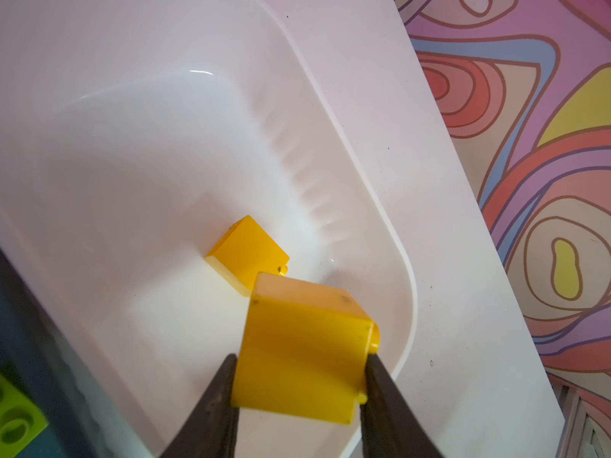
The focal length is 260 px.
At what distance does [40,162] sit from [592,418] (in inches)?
30.45

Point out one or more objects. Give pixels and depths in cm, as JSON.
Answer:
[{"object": "white tub", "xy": [122, 158], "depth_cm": 15.1}, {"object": "yellow brick", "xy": [304, 313], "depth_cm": 8.0}]

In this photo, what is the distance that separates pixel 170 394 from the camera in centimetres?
14.2

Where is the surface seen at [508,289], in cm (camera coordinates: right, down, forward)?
(29.1, 8.2, 38.7)

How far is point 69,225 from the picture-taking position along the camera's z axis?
0.421 ft

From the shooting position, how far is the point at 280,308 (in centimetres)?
7.9

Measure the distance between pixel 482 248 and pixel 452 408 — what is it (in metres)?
0.195

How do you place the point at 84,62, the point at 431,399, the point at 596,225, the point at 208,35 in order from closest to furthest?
1. the point at 84,62
2. the point at 208,35
3. the point at 431,399
4. the point at 596,225

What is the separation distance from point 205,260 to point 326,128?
0.115 m

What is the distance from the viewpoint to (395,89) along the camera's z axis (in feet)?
1.059

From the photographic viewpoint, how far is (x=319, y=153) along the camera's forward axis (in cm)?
18.2

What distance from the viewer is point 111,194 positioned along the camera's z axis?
0.145m

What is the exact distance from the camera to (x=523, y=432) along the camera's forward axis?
0.349 m

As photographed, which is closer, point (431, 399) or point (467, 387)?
point (431, 399)

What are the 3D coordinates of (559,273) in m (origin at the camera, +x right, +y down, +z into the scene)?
(0.378, 0.062, 0.404)

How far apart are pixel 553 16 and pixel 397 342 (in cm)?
39.9

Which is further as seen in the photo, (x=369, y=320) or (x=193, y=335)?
(x=193, y=335)

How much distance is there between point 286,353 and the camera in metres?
0.080
